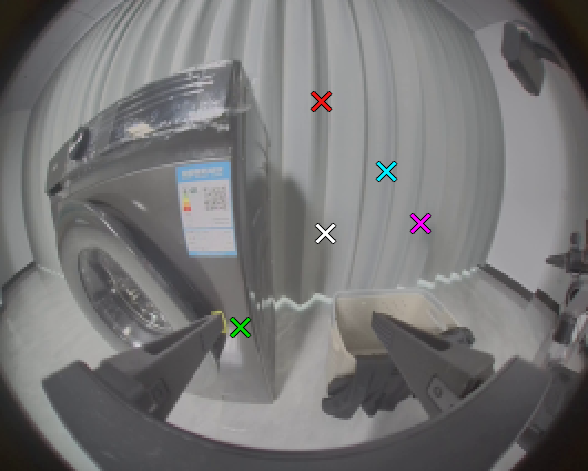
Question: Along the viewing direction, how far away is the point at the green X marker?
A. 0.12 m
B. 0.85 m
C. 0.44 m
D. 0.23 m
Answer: D

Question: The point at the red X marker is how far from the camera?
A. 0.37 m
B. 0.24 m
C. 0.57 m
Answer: C

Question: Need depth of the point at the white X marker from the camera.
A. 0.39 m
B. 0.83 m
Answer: B

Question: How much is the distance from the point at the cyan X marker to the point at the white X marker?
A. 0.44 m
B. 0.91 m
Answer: A

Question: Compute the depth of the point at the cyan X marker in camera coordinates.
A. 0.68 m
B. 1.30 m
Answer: A

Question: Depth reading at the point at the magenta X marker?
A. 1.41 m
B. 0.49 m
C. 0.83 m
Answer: C

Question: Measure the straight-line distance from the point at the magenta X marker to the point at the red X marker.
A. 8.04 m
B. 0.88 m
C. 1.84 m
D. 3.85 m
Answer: B

